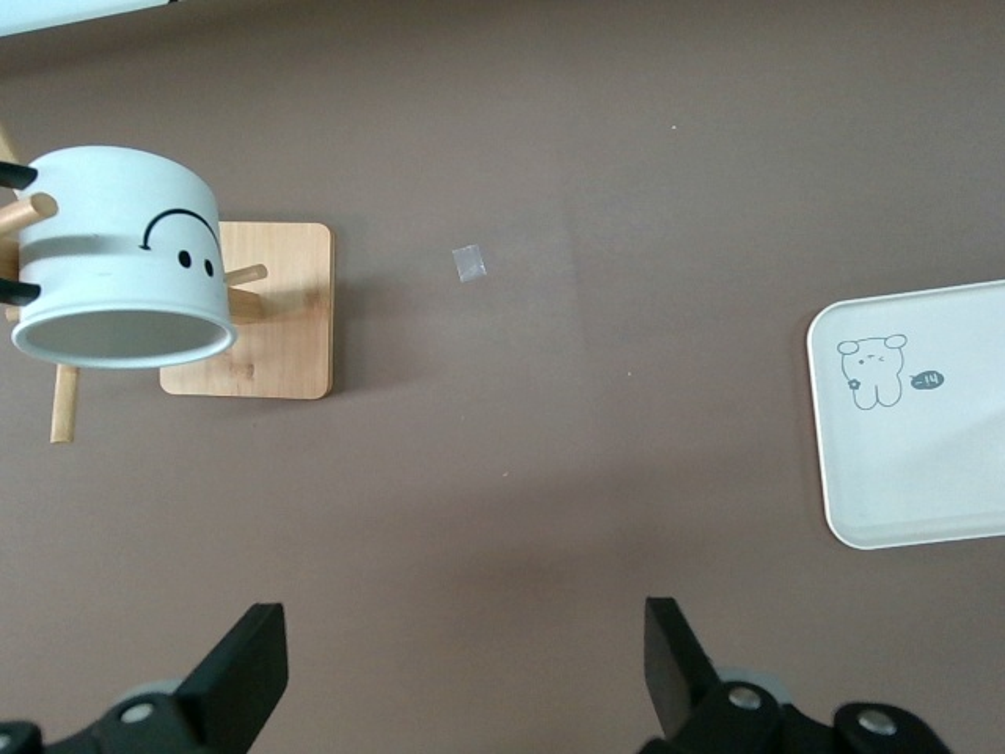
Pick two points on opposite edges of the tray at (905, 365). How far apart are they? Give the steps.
True span ≈ 21.8 cm
Edges: (903, 295), (930, 541)
Span in pixels = √((930 − 903)² + (541 − 295)²) = 247 px
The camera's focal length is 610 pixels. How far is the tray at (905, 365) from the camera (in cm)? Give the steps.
Distance from the camera = focal length × true span / span in pixels = 610 × 21.8 / 247 = 53.8 cm
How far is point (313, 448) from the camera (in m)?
0.564
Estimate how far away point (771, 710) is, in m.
0.101
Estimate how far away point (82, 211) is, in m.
0.270
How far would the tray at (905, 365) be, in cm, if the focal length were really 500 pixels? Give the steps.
Distance from the camera = focal length × true span / span in pixels = 500 × 21.8 / 247 = 44.1 cm
